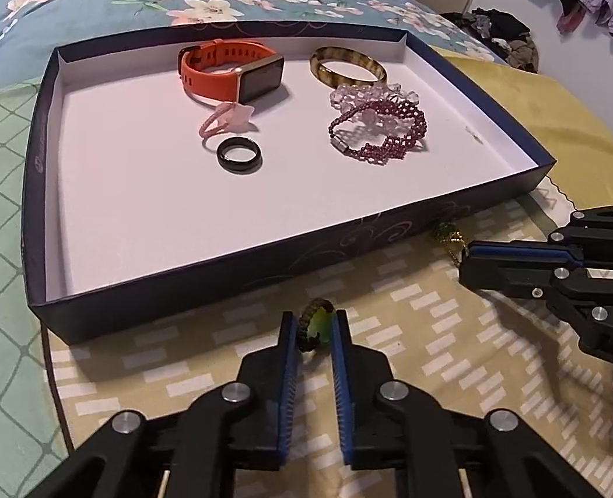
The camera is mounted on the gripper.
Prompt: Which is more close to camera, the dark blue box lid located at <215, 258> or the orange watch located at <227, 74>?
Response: The dark blue box lid is nearer.

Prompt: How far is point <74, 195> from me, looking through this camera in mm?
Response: Somewhere near 140 millimeters.

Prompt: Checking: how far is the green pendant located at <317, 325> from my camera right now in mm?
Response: I'd say 125 millimeters.

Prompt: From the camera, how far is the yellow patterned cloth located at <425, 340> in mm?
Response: Approximately 140 millimeters.

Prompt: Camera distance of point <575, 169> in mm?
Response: 274 millimeters or so.

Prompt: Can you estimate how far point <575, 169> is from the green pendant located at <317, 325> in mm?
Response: approx 317 millimeters

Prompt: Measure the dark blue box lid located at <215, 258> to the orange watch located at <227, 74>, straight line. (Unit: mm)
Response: Close to 123 millimeters.

